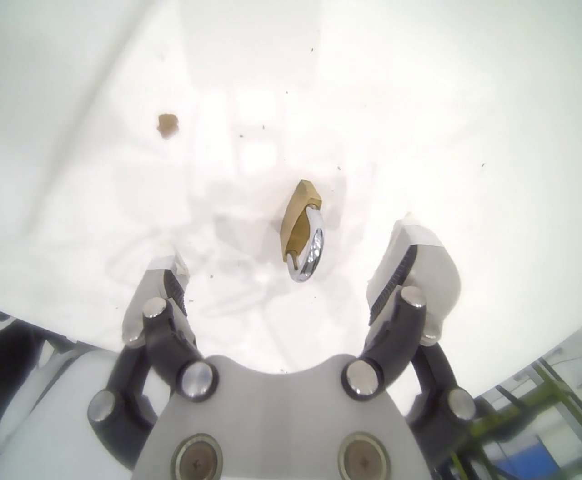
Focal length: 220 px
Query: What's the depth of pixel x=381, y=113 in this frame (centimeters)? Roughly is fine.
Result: 13 centimeters
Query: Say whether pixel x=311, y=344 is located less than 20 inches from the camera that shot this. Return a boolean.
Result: true
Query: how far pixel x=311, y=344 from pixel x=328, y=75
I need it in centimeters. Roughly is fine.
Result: 24 centimeters
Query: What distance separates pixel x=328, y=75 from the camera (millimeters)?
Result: 115 millimeters
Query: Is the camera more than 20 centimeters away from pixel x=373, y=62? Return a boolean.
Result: false
